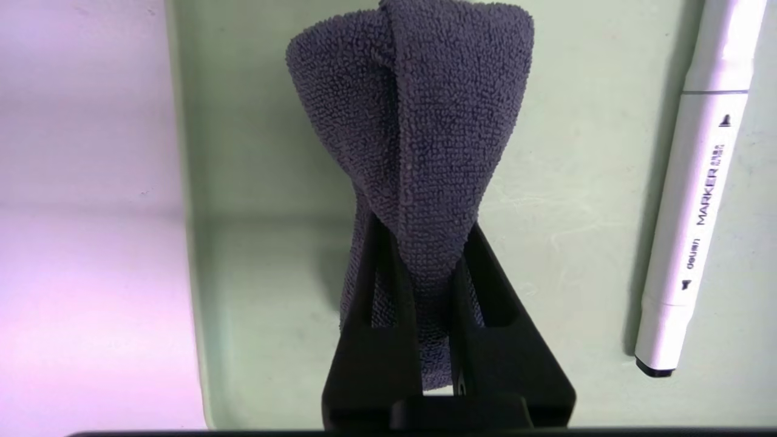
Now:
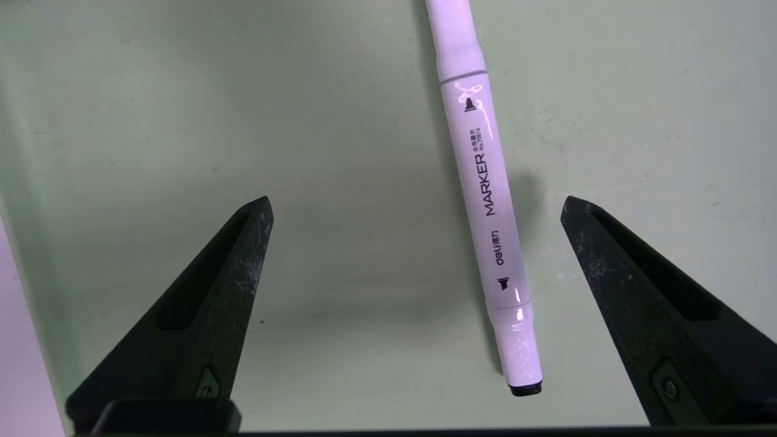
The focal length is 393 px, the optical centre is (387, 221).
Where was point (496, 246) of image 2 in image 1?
[693, 252]
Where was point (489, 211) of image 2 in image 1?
[700, 221]
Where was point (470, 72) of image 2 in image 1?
[736, 90]
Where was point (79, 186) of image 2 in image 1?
[259, 102]
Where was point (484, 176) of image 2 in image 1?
[709, 189]
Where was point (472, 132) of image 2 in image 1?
[716, 147]
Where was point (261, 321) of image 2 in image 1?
hidden
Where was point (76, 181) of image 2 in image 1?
[257, 96]
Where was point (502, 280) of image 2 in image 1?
[685, 282]
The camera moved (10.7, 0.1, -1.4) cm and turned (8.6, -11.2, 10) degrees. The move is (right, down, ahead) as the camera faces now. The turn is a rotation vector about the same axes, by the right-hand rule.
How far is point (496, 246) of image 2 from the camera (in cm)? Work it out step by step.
Same point in image 1: (693, 252)
Lens distortion: small
With the camera's turn undone = (693, 252) rotated by (-8.6, 11.2, -10) degrees = (854, 251)
Disparity in x = 854 - 496 = 358 px
Pixels from centre = 854 - 387 = 467 px
Depth = (focal length * move right - pixels from centre * move ahead) / disparity = (393 * 10.7 - 467 * (-1.4)) / 358 = (4205.1 - (-653.8)) / 358 = 4858.9 / 358 = 13.6 cm
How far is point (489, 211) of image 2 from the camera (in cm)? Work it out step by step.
Same point in image 1: (700, 221)
Lens distortion: small
With the camera's turn undone = (700, 221) rotated by (-8.6, 11.2, -10) degrees = (850, 213)
Disparity in x = 850 - 489 = 361 px
Pixels from centre = 850 - 387 = 463 px
Depth = (focal length * move right - pixels from centre * move ahead) / disparity = (393 * 10.7 - 463 * (-1.4)) / 361 = (4205.1 - (-648.2)) / 361 = 4853.3 / 361 = 13.4 cm
